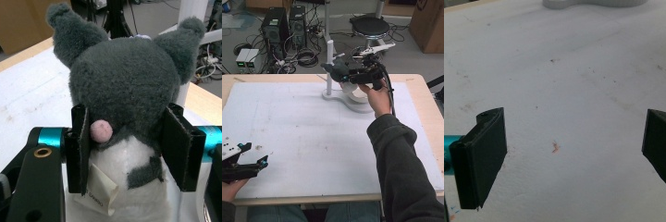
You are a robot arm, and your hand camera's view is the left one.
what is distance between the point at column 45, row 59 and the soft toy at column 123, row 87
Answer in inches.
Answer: 19.2
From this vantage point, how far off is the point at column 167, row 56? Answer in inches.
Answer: 3.6
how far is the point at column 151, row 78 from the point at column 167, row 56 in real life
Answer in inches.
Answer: 0.6
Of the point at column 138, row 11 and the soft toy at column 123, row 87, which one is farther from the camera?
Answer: point at column 138, row 11
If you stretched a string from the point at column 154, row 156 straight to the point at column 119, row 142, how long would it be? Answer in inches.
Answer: 0.7
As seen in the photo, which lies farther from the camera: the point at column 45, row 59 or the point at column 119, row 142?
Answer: point at column 45, row 59
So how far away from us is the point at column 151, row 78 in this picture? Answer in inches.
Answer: 3.4
